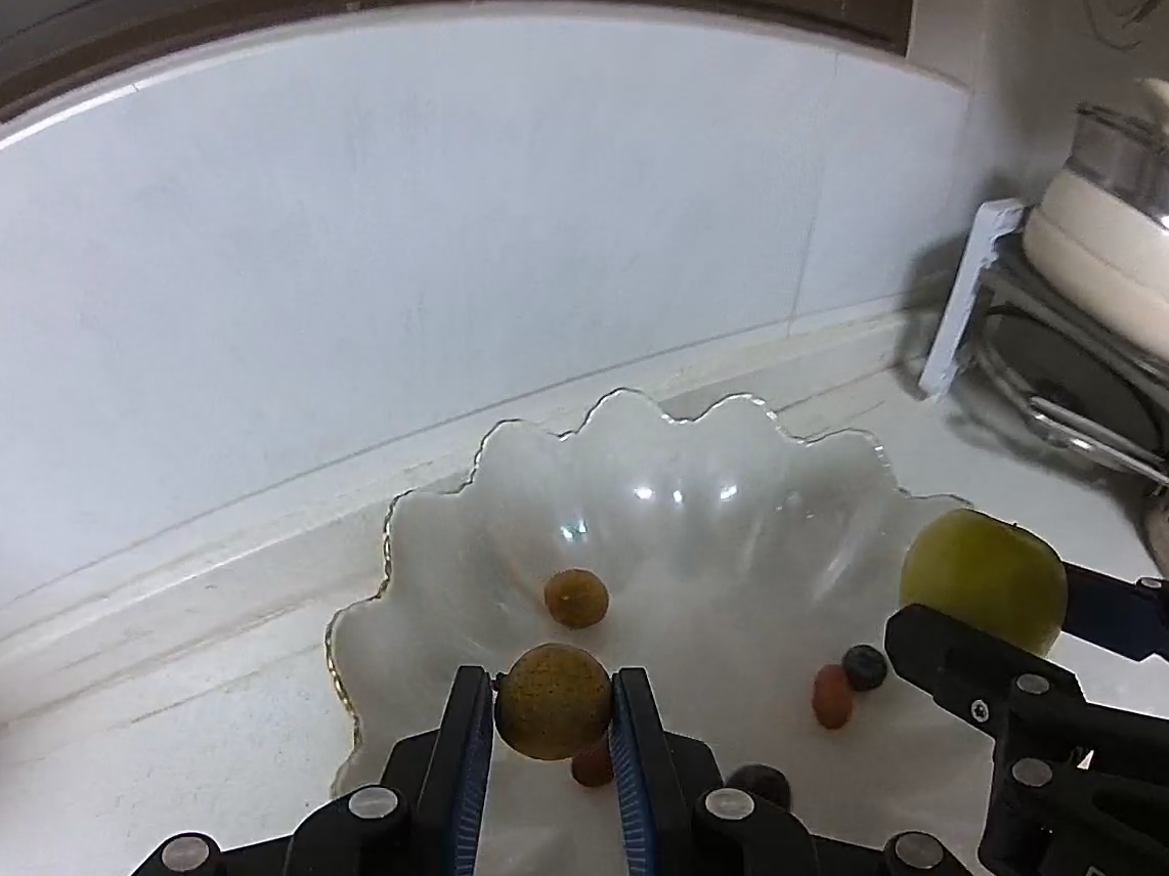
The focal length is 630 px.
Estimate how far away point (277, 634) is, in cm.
28.4
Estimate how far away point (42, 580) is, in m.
0.221
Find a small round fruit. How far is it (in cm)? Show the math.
Location: (575, 596)
Edges: (562, 570), (590, 626)
Span in pixels = sqrt((590 - 562)^2 + (626 - 570)^2) = 63 px
Actual span: about 2.8 cm
Distance = focal length * actual span / span in pixels = 630 * 2.8 / 63 = 28.0 cm
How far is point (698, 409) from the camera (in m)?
0.356
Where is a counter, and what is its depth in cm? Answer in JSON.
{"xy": [77, 814], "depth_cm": 20.7}
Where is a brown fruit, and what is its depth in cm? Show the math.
Location: (555, 701)
Edges: (552, 643), (552, 760)
Span in pixels = 760 - 643 = 117 px
Actual span: about 2.2 cm
Distance = focal length * actual span / span in pixels = 630 * 2.2 / 117 = 11.8 cm
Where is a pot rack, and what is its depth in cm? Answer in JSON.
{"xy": [959, 303], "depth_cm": 34.8}
